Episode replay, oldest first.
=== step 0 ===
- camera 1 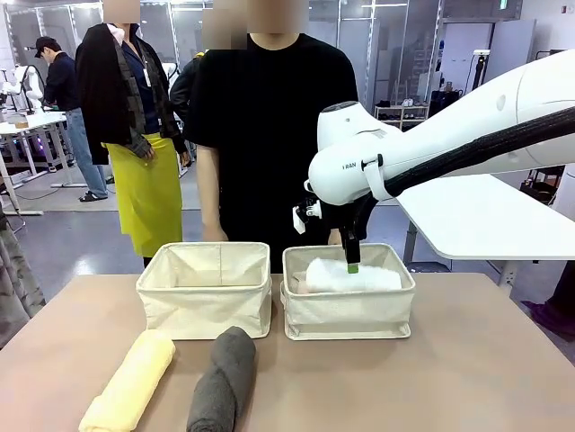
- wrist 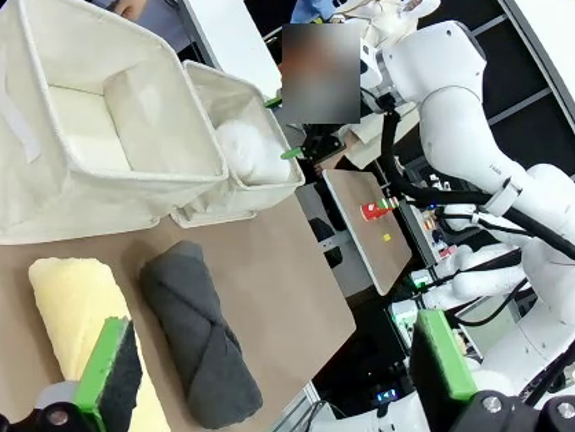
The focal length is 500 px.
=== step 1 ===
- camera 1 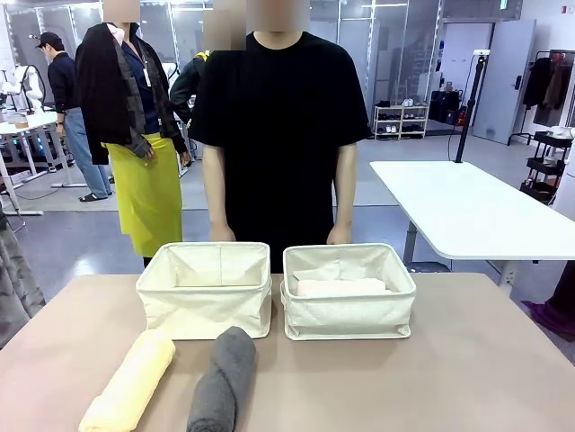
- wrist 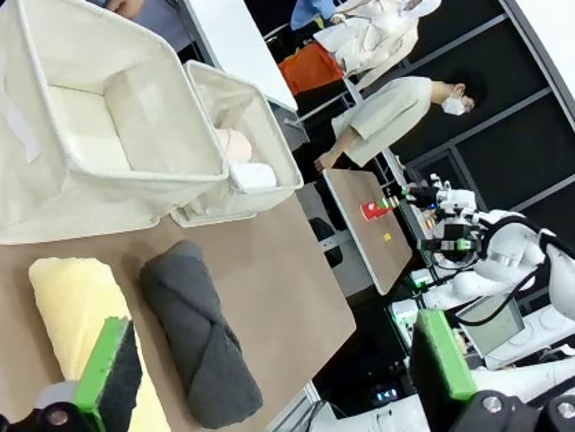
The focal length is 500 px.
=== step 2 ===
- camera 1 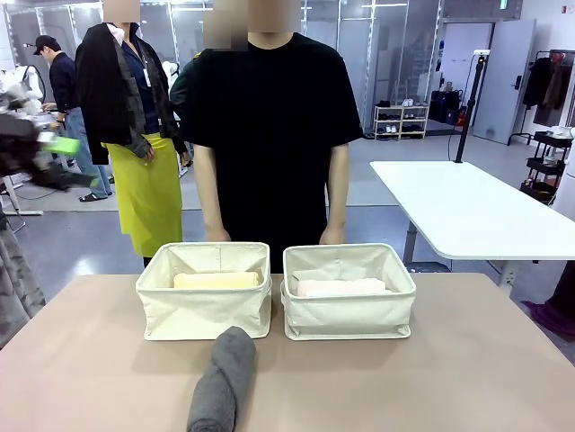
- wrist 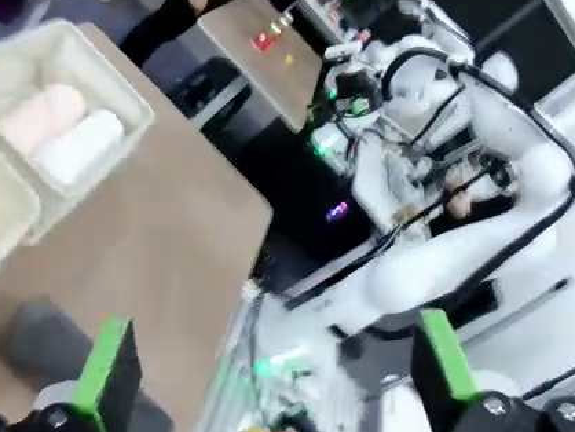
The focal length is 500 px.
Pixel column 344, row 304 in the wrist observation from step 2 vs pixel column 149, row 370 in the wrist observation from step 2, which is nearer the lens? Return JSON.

{"answer": "pixel column 149, row 370 in the wrist observation from step 2"}

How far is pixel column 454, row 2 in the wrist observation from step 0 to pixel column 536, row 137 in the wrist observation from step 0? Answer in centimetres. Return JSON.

{"answer_cm": 141.6}

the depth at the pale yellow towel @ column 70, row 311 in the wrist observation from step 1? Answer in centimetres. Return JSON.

{"answer_cm": 39.2}

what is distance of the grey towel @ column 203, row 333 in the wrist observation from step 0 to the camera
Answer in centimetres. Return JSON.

{"answer_cm": 52.9}

